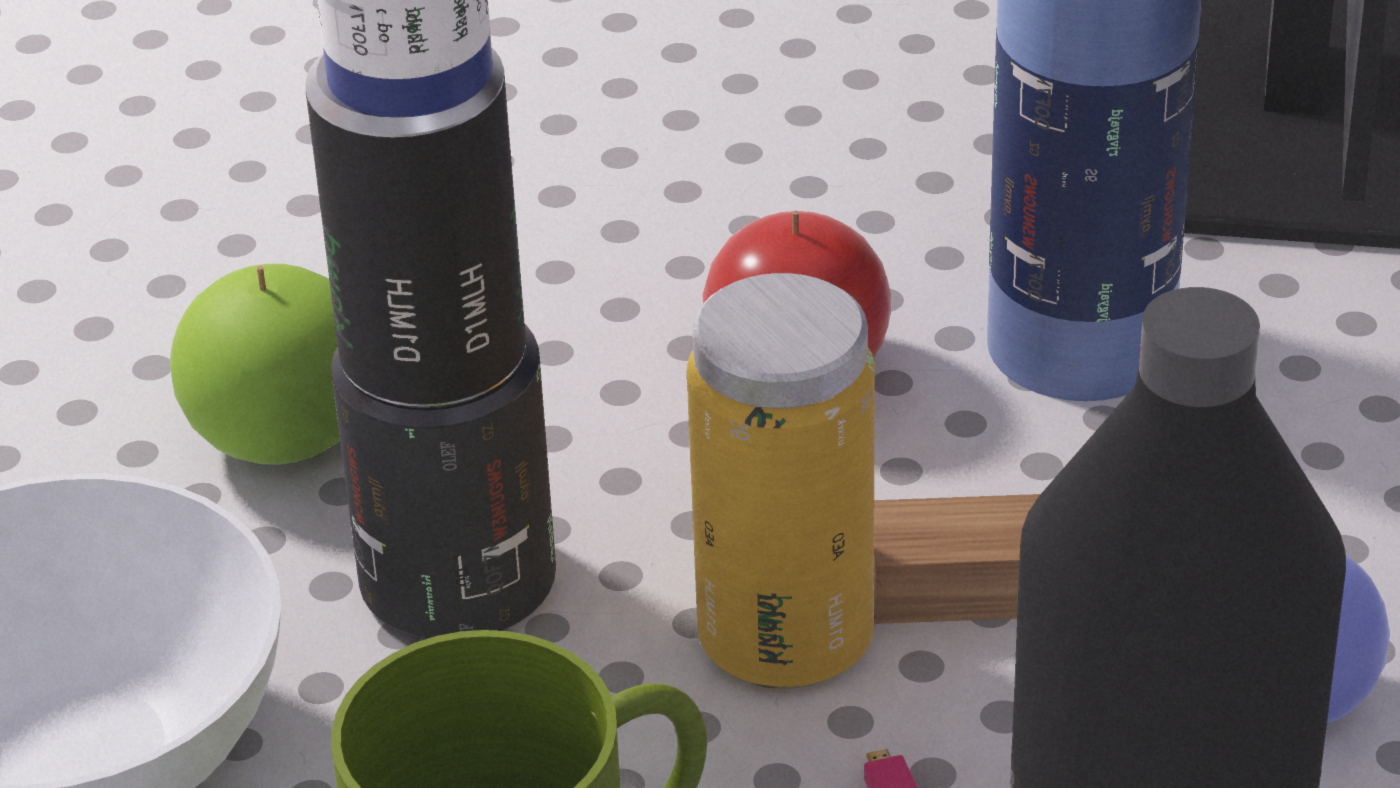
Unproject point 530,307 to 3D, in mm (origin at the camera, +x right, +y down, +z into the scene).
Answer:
(-70, -36, 1380)

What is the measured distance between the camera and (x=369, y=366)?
1.15 m

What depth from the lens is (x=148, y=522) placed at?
3.962 ft

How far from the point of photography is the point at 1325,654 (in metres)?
0.90

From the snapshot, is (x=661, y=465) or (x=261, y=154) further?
(x=261, y=154)

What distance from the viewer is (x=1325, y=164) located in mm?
1424

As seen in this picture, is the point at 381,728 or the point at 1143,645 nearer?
the point at 1143,645

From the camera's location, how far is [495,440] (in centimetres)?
116.8

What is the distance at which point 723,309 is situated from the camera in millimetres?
1136

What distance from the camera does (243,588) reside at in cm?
118.6

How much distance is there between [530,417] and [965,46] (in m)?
0.42

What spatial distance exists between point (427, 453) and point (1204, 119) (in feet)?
1.48

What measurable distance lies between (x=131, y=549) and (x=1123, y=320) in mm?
391

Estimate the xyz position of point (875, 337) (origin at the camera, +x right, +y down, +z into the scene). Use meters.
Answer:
(0.069, -0.022, 1.303)

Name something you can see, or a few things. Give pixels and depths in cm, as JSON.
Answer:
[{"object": "block", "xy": [948, 558], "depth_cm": 120.9}, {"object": "can", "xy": [420, 244], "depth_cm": 110.7}]

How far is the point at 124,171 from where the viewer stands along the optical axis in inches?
57.66

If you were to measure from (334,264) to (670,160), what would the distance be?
1.147 feet
